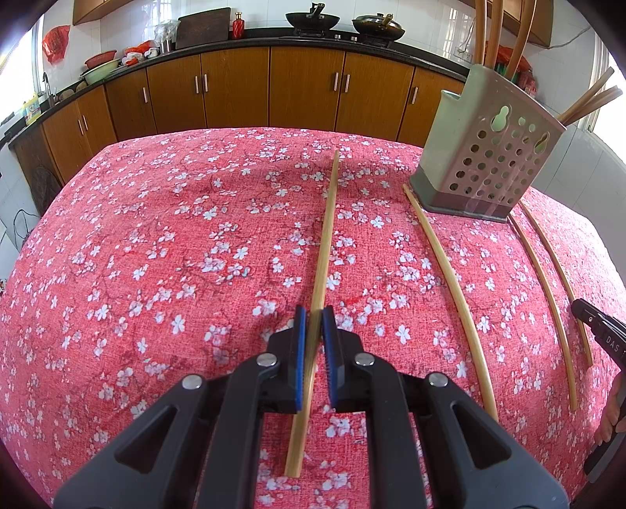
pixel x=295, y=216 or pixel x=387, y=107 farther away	pixel x=387, y=107
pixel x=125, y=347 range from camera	96 mm
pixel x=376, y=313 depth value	130 mm
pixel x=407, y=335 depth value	122 mm
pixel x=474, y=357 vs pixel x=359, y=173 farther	pixel x=359, y=173
